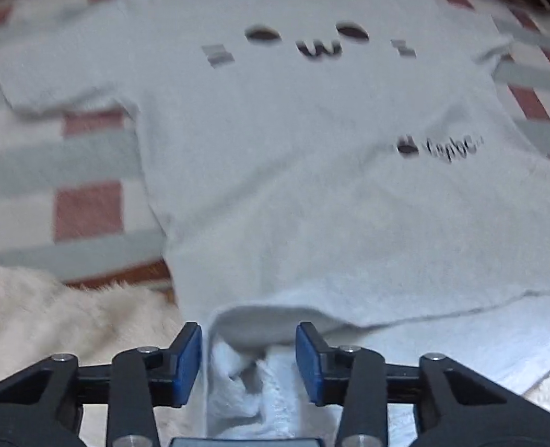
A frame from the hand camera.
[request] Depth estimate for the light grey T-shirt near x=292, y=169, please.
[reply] around 14.1 inches
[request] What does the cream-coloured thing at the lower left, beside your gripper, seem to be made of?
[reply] It seems to be made of a soft, fluffy, fleece-like fabric.
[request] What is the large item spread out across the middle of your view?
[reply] It is a pale T-shirt with a simple cartoon face printed on it.
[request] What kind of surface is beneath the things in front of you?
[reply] They are on a cloth with a checked pattern of white, grey and reddish-brown.
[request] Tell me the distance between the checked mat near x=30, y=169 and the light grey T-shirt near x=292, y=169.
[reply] around 10.2 inches
